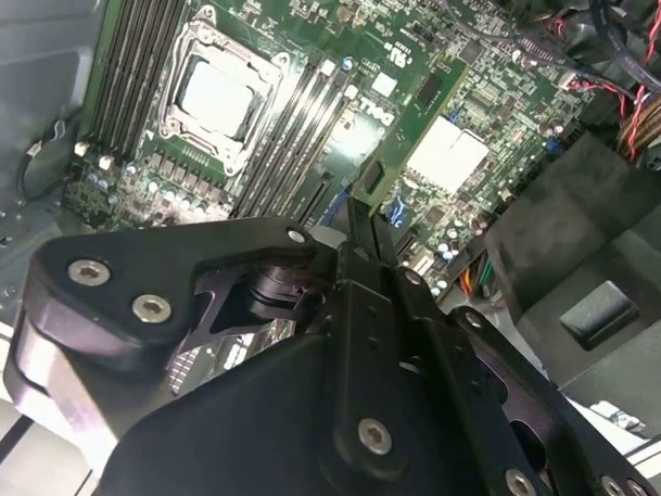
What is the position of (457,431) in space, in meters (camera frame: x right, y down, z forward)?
(0.022, 0.032, 0.074)

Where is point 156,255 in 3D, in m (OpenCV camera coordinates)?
(-0.034, 0.001, 0.083)

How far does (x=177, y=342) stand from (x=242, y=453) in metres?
0.022

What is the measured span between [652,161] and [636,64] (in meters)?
0.057

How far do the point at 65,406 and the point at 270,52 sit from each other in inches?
10.56

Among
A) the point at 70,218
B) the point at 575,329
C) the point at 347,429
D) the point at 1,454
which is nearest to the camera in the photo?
the point at 347,429

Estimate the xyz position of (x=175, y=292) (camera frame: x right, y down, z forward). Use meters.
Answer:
(-0.028, 0.008, 0.077)

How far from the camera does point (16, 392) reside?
80 mm

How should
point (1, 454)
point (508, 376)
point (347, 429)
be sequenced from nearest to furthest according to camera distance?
1. point (347, 429)
2. point (508, 376)
3. point (1, 454)

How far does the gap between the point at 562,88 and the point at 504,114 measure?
0.124 ft

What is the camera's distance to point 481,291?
1.009ft

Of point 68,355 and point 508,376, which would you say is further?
point 508,376

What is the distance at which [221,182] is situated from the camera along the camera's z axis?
344 mm

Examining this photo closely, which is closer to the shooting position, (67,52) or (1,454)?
(67,52)

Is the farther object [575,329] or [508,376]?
[575,329]

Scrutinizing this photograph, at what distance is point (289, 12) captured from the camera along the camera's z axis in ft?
0.899

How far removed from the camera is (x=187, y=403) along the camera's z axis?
0.063 metres

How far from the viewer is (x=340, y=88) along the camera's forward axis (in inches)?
11.19

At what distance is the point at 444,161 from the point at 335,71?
0.317 feet

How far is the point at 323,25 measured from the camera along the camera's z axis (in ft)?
0.903

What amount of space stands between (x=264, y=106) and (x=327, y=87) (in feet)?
0.154

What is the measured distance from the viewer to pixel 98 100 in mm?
316

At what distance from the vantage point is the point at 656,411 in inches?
8.49
